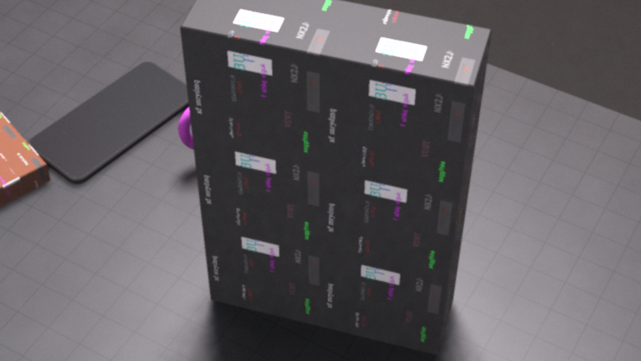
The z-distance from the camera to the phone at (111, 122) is 108 cm.
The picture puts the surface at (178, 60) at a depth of 115 cm.
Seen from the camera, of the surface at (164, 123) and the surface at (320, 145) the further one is the surface at (164, 123).
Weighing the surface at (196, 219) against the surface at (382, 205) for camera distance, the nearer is the surface at (382, 205).
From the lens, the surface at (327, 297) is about 91 cm away.
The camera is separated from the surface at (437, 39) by 74 cm.
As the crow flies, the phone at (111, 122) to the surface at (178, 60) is 11 cm.
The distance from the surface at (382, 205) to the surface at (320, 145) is 6 cm.
